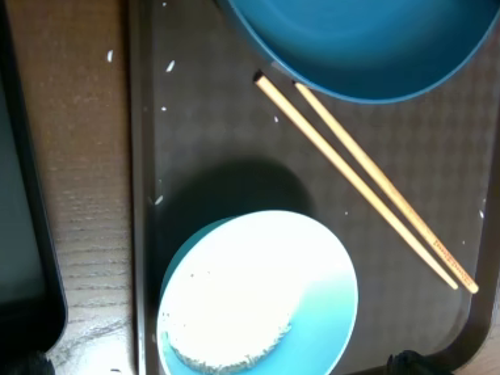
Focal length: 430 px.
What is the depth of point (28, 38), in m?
0.21
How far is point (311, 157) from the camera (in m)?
0.28
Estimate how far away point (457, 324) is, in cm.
36.7
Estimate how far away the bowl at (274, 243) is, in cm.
26.4
